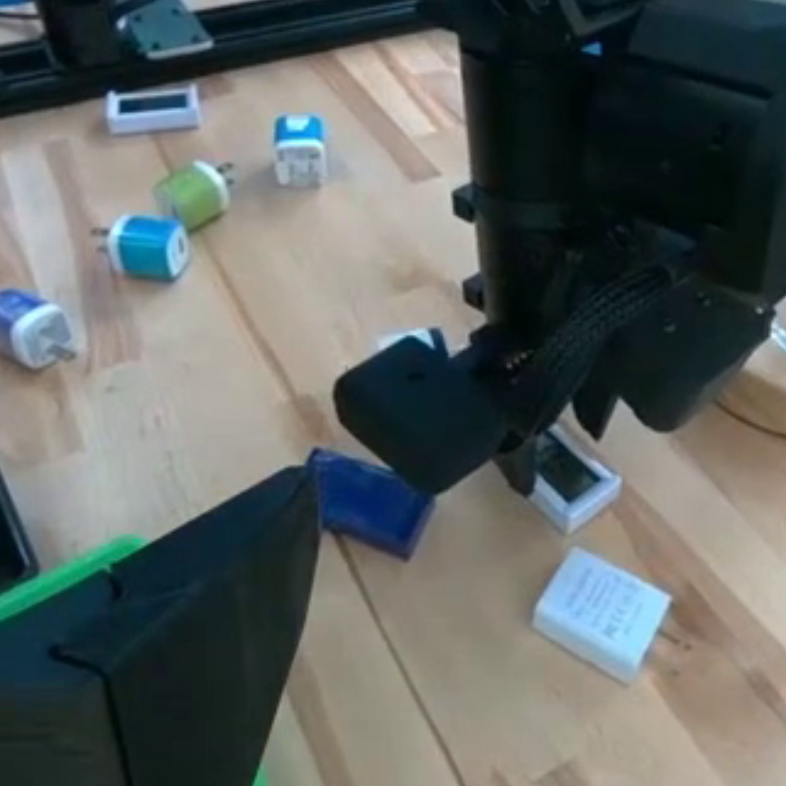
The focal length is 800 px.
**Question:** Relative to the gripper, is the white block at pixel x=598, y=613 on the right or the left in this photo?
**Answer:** right

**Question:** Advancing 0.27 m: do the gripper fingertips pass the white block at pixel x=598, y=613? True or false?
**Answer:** true

